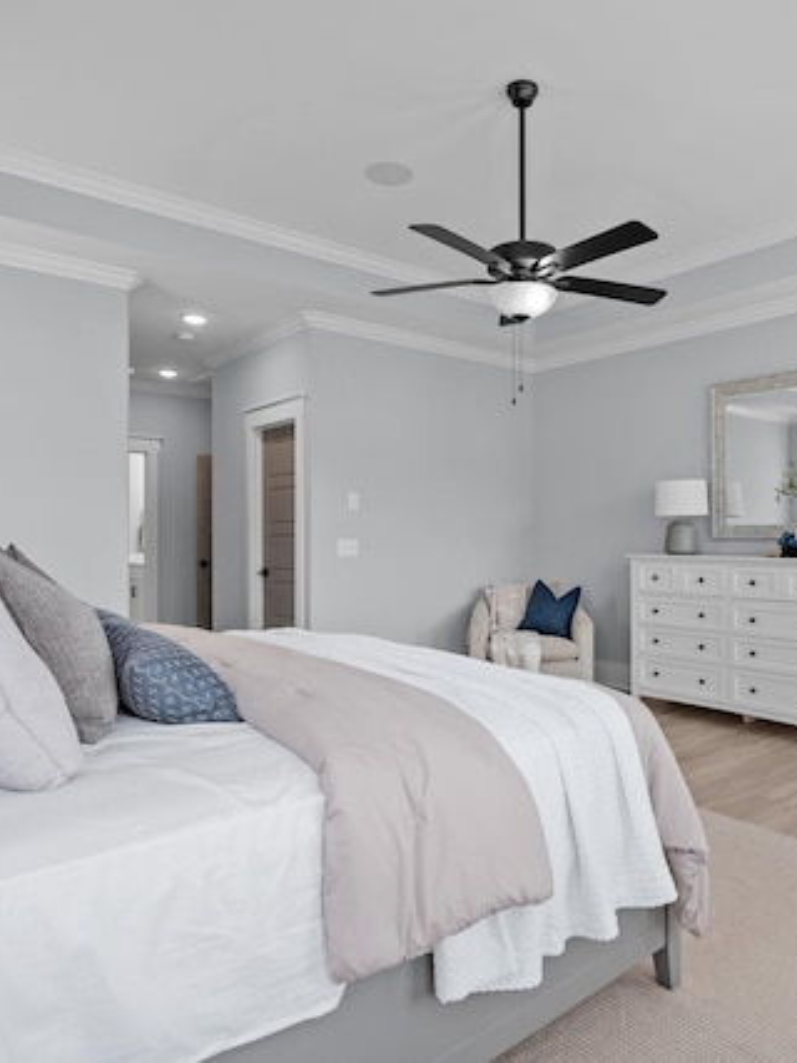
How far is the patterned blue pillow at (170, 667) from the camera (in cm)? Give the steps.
Edge pixels: (97, 610), (241, 720)
Real span ≈ 42.6 cm
Span in the image = √((241 − 97)² + (720 − 610)²) = 181 px
Focal length ≈ 770 px
Distance = focal length × real span / span in the image = 770 × 42.6 / 181 = 181.2 cm
